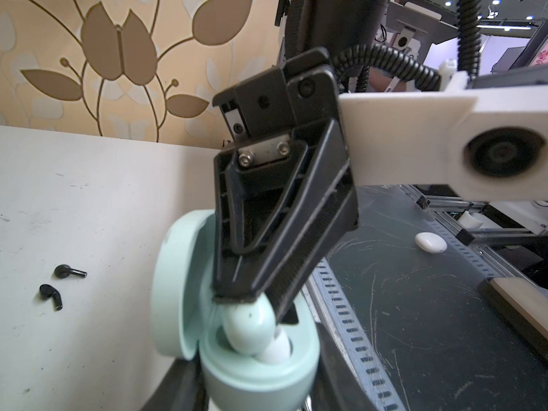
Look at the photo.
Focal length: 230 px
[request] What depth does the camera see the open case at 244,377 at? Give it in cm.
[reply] Close to 6.0 centimeters.
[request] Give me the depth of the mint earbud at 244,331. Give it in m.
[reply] Around 0.062 meters.
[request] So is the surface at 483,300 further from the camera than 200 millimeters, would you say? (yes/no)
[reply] yes
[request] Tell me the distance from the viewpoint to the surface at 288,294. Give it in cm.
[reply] It's 7.9 centimeters away.
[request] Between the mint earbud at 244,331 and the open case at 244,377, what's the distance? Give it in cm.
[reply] Roughly 1.1 centimeters.
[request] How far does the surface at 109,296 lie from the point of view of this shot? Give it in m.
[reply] Its depth is about 0.257 meters.
